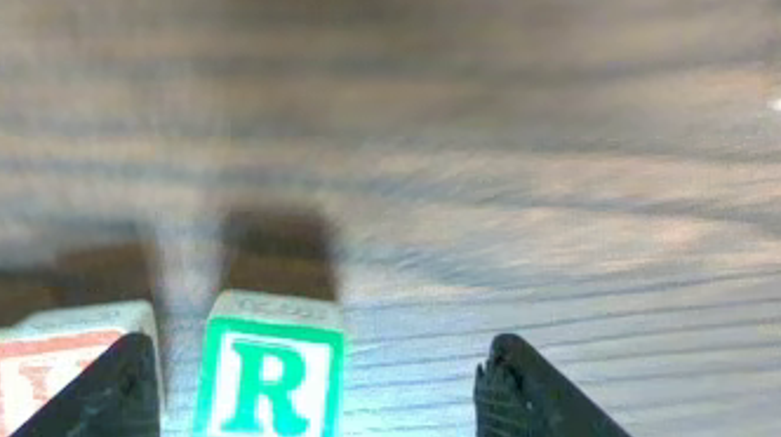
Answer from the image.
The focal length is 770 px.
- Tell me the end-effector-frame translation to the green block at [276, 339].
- left 0.007 metres, down 0.042 metres and forward 0.052 metres
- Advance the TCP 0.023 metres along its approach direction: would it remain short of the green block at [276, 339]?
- yes
